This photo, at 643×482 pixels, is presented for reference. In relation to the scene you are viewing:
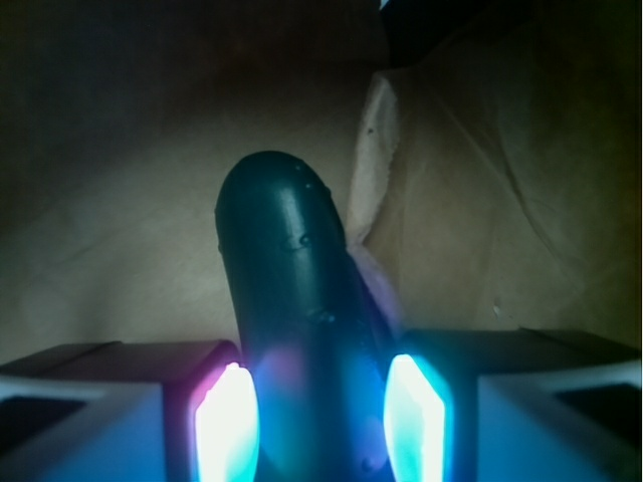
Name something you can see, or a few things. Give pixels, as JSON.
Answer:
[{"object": "pickle", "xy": [291, 300]}]

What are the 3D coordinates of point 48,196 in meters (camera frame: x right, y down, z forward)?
(-0.059, -0.011, 0.072)

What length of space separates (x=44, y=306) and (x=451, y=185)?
10.4 centimetres

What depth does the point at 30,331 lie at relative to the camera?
2.87 inches

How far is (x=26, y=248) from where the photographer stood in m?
0.073

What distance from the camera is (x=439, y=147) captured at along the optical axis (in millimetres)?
84

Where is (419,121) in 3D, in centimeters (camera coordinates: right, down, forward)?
(2.9, -3.2, 8.4)

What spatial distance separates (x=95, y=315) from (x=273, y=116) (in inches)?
2.53

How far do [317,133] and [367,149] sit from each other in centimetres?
1.3

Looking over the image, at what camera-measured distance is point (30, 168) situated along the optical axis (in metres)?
0.069

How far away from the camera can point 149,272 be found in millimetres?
79

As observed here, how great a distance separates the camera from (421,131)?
0.084m

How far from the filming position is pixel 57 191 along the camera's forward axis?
7.3cm

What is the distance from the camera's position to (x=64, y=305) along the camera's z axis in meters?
0.075

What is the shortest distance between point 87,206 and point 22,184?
0.048 ft
